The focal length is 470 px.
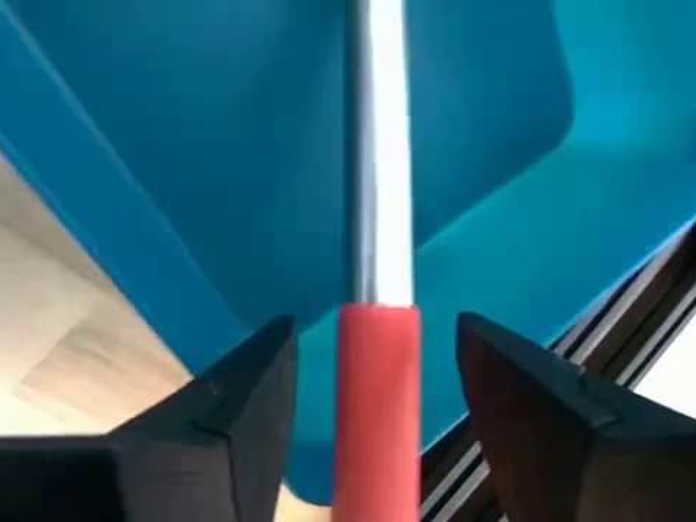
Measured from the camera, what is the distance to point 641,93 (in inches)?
6.86

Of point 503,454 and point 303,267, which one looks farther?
point 303,267

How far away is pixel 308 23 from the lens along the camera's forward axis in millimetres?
146

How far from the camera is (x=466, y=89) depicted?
0.17 meters

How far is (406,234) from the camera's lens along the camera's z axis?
0.10 m

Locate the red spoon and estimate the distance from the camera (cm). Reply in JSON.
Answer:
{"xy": [374, 261], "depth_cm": 9.9}

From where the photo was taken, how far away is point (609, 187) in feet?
0.56

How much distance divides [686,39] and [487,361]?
14.5 cm

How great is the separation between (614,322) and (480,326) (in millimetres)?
183

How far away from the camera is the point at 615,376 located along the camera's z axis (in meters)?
0.24

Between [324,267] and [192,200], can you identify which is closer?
[192,200]

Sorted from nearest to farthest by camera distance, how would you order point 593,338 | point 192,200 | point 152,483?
point 152,483
point 192,200
point 593,338

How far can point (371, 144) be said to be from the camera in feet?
0.33

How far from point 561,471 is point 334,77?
0.425ft

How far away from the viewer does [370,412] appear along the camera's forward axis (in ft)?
0.31

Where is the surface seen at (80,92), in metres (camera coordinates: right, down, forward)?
(-0.073, -0.046, 0.126)

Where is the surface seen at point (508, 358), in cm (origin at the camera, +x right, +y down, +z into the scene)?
(2.8, 1.7, 8.2)

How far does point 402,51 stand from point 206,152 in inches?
2.71
